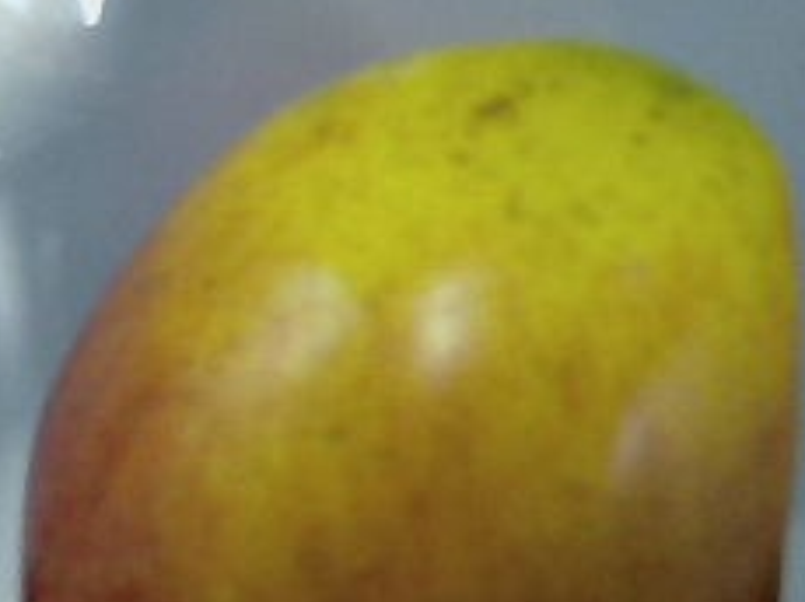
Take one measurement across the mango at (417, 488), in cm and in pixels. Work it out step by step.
True size ≈ 6.3 cm
Opposite edges: (33, 488), (792, 488)
Size in pixels = 792 - 33 = 759 px
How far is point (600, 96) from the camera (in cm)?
13.4
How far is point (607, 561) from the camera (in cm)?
12.3
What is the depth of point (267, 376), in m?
0.13
